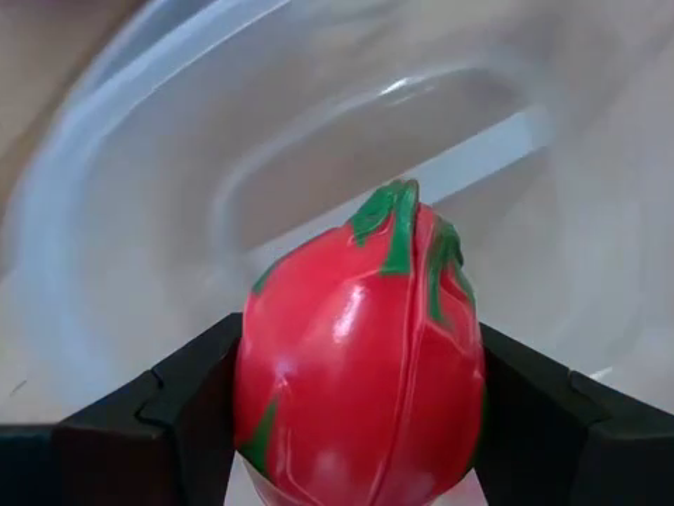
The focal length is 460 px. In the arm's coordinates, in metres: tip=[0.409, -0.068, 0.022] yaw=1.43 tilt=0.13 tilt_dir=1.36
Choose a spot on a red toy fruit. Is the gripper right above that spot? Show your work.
Red toy fruit: at (361, 368)
Where the gripper would land: (354, 336)
Error right in the picture ≈ -0.006 m
Error up in the picture ≈ 0.016 m (as if seen from straight overhead; perspective puts the point's pixel below the landing spot)
Picture right, in the arm's axes = (cos(yaw), sin(yaw)) = (cos(1.43), sin(1.43)) = (0.140, 0.990)
Picture up, in the arm's axes = (-sin(yaw), cos(yaw)) = (-0.990, 0.140)
Move = error right × picture right + error up × picture up = -0.006 × (0.140, 0.990) + 0.016 × (-0.990, 0.140) = (-0.017, -0.004) m
Goal = tip + move = (0.409, -0.068) + (-0.017, -0.004) = (0.392, -0.072) m
Distance to move = √((-0.017)² + (-0.004)²) = 0.017 m
Lined up (within 0.02 m)? 0.017 < 0.02, so yes
